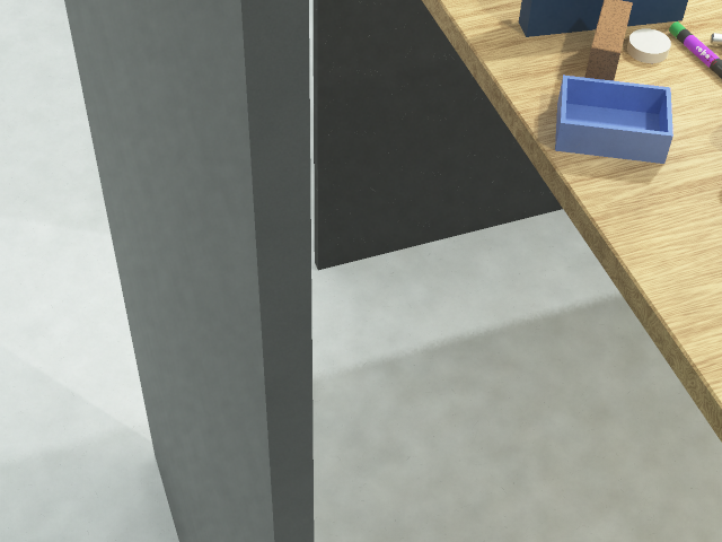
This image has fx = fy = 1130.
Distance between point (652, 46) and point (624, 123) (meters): 0.115 m
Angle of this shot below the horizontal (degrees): 48 deg
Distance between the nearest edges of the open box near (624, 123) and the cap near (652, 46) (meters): 0.077 m
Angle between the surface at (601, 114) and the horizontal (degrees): 0 deg
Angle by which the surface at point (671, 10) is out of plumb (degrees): 0 deg
